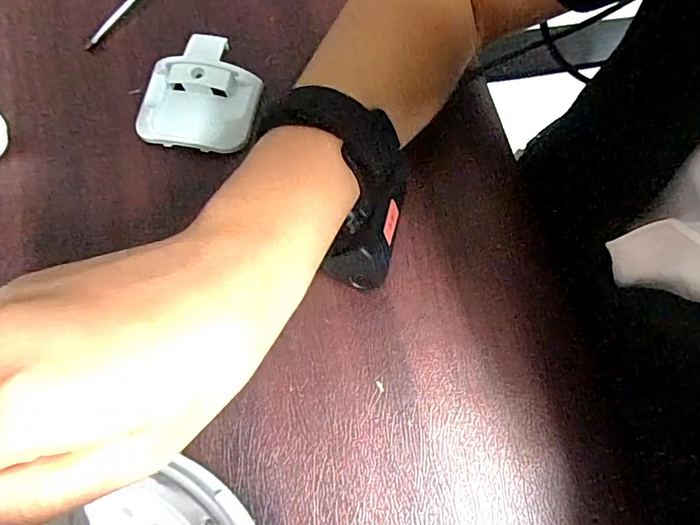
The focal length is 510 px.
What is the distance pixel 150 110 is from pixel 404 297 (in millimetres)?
202

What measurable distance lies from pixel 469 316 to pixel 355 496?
4.62 inches

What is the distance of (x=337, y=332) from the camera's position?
0.298m

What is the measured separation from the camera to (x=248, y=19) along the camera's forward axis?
14.67 inches

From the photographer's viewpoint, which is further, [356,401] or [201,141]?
[201,141]

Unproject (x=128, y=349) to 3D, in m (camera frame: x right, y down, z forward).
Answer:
(-0.066, 0.026, 0.157)

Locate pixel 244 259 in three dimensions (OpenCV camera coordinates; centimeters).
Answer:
(-3.7, -0.1, 18.5)

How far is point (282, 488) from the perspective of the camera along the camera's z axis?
0.899 ft

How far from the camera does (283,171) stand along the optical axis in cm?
20.4

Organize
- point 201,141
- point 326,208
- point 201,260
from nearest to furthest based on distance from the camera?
point 201,260 → point 326,208 → point 201,141

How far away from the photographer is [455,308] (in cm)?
29.8

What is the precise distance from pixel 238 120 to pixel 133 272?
18.8 centimetres

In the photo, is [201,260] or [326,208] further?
[326,208]

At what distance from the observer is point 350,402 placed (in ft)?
0.937

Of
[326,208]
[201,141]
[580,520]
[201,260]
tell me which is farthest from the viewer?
[201,141]

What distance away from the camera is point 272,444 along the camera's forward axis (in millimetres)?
281

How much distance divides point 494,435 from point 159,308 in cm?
19.6

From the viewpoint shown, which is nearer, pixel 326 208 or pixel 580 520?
pixel 326 208

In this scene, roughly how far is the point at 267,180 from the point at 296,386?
13.4 cm

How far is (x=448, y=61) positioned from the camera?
0.270 metres

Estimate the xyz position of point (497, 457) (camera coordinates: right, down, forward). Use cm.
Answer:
(8.1, 10.6, 27.2)

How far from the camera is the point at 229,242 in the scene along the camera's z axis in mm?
187

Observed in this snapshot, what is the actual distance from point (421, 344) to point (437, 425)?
0.045 meters
